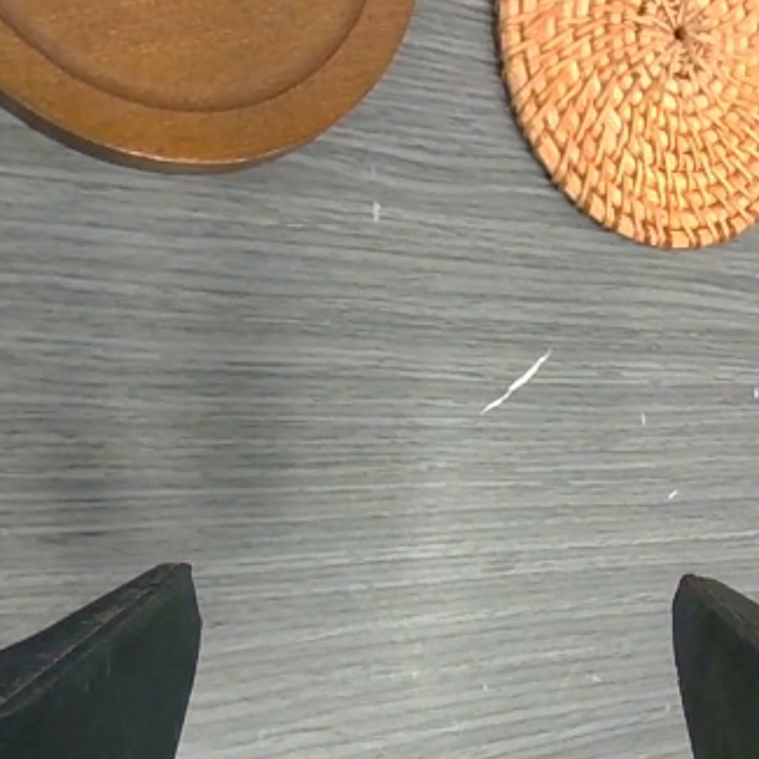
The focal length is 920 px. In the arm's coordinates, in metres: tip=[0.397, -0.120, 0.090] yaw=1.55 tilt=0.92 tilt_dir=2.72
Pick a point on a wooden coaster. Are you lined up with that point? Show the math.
Wooden coaster: at (162, 43)
Where the gripper would land if lowered straight down: (294, 541)
Offset right in the image ≈ -0.032 m
Offset up in the image ≈ 0.103 m
Image right, in the arm's axes = (cos(yaw), sin(yaw)) = (cos(1.55), sin(1.55)) = (0.021, 1.000)
Image up, in the arm's axes = (-sin(yaw), cos(yaw)) = (-1.000, 0.021)
Move = offset right · image right + offset up · image up = -0.032 · (0.021, 1.000) + 0.103 · (-1.000, 0.021) = (-0.104, -0.030) m
Target = tip + move = (0.397, -0.120) + (-0.104, -0.030) = (0.293, -0.150) m
Distance to move = √((-0.104)² + (-0.030)²) = 0.108 m
Lined up (within 0.02 m)? 0.108 ≥ 0.02, so no
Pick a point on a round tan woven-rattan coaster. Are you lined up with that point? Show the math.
Round tan woven-rattan coaster: at (657, 38)
Where the gripper would land if lowered straight down: (294, 541)
Offset right in the image ≈ 0.094 m
Offset up in the image ≈ 0.130 m
Image right, in the arm's axes = (cos(yaw), sin(yaw)) = (cos(1.55), sin(1.55)) = (0.021, 1.000)
Image up, in the arm's axes = (-sin(yaw), cos(yaw)) = (-1.000, 0.021)
Move = offset right · image right + offset up · image up = 0.094 · (0.021, 1.000) + 0.130 · (-1.000, 0.021) = (-0.128, 0.097) m
Target = tip + move = (0.397, -0.120) + (-0.128, 0.097) = (0.269, -0.023) m
Distance to move = √((-0.128)² + 0.097²) = 0.161 m
Lined up (within 0.02 m)? 0.161 ≥ 0.02, so no
